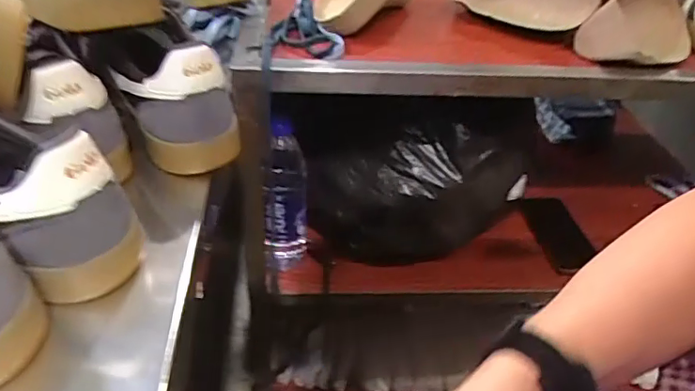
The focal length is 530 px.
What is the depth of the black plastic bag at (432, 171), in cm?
74.3
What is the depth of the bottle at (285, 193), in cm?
69.5
